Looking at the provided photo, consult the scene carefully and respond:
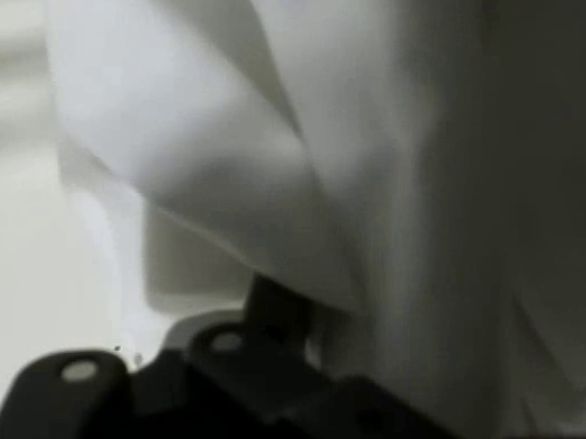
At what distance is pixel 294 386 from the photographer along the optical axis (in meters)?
0.105

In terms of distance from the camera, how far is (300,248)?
143 millimetres

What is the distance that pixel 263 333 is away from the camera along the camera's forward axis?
4.77 inches

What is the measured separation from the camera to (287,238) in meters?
0.143

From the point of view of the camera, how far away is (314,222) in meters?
0.144

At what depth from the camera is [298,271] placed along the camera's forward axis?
0.142 m

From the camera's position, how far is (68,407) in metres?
0.106

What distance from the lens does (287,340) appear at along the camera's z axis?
0.131 m

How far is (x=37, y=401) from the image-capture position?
10.8 cm
